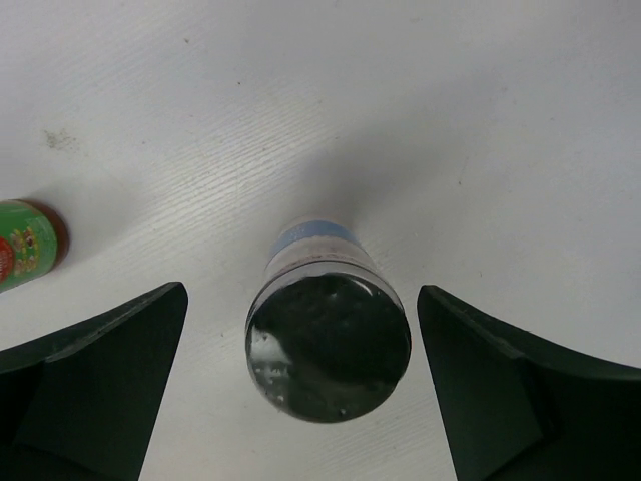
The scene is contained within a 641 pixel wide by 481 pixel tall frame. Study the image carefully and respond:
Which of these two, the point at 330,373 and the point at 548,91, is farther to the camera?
the point at 548,91

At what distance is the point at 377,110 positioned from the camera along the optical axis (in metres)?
0.258

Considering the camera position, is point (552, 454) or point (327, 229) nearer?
point (552, 454)

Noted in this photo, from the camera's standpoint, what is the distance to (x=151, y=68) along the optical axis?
24.7cm

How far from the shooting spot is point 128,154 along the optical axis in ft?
0.840

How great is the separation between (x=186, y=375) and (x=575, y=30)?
35.7 cm

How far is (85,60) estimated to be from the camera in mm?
244

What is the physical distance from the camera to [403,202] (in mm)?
270

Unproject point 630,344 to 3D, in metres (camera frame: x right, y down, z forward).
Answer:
(0.244, 0.075, 0.299)

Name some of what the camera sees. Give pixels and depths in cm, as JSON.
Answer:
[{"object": "white table", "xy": [481, 121], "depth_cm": 26.2}]

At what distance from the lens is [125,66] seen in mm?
246

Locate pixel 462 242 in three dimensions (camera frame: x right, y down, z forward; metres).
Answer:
(0.104, -0.004, 0.277)

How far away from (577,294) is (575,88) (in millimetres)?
146

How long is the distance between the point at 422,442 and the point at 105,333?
0.941ft

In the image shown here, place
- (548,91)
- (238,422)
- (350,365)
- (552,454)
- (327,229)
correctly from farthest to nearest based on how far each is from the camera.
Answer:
(238,422), (548,91), (327,229), (350,365), (552,454)

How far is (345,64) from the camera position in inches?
9.89

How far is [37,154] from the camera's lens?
25.4 cm

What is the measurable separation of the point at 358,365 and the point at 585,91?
0.845 ft
